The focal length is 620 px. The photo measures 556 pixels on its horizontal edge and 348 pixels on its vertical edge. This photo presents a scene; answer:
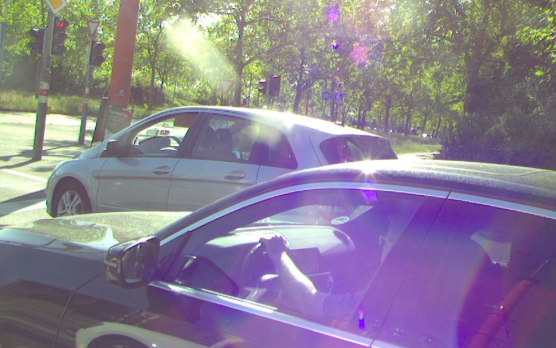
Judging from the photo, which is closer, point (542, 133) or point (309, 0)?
point (542, 133)

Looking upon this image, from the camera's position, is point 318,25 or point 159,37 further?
point 159,37

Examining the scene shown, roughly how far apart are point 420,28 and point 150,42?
31135 millimetres

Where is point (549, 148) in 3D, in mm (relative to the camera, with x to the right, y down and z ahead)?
(6683, -575, 14724)

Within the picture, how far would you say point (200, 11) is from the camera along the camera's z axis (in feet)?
111

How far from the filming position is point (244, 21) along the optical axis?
3660 cm

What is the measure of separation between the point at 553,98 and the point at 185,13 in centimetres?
2849

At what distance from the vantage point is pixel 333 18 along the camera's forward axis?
3473 centimetres

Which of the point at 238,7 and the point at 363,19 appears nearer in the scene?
the point at 363,19

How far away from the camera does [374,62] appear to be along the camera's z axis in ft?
99.6

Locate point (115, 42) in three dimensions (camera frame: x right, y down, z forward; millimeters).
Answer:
(-14354, -11330, 56720)

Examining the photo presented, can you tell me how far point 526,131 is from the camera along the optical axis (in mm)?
15366

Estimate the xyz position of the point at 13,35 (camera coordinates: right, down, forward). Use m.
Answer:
(-16.68, -8.50, 40.93)

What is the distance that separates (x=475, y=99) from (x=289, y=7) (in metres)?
11.3

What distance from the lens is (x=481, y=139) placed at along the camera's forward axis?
56.5ft

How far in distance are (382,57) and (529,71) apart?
1633 cm

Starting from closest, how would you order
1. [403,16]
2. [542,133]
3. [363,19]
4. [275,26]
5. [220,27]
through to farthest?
[542,133]
[363,19]
[403,16]
[275,26]
[220,27]

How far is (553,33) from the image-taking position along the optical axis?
13757 millimetres

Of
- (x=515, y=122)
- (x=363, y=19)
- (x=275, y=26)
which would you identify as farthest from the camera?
(x=275, y=26)

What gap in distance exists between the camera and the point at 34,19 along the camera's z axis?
43.4 metres

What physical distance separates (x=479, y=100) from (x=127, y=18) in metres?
34.5

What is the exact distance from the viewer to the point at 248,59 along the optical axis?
38514 mm

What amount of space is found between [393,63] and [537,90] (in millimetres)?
15708
